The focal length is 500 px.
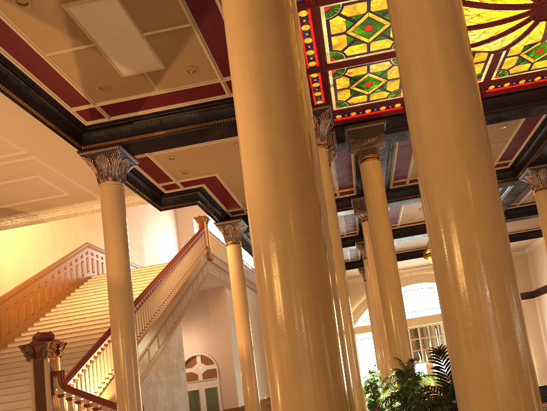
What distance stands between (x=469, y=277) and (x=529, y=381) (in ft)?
1.64

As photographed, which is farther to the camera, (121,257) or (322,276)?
(121,257)

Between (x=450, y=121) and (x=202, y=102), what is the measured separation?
590 centimetres

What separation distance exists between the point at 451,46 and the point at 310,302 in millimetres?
1321

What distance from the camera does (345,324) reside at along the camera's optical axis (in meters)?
6.71

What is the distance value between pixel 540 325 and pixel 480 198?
23.1 meters

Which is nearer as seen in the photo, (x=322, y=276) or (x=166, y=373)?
(x=322, y=276)

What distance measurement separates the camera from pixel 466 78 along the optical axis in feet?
7.68

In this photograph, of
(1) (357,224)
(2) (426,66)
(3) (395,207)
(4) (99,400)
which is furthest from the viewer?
(1) (357,224)

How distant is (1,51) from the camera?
251 inches

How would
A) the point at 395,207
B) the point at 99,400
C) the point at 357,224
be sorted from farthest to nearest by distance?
the point at 357,224 → the point at 395,207 → the point at 99,400

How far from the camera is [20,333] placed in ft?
42.2

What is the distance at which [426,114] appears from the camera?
2337 millimetres

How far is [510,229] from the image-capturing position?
17.9m

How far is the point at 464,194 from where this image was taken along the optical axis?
7.06ft

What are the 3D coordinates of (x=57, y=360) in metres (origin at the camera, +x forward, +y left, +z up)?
(7.59, 3.23, -2.33)

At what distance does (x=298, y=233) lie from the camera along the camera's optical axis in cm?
225

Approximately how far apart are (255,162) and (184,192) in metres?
8.55

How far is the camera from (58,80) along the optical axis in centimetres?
703

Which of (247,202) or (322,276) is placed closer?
(322,276)

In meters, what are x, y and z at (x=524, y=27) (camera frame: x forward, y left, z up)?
(6.03, -2.88, 2.04)

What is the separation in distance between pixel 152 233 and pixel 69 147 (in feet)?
47.0

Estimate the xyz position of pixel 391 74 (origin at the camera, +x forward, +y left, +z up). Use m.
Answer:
(7.65, -1.70, 1.88)
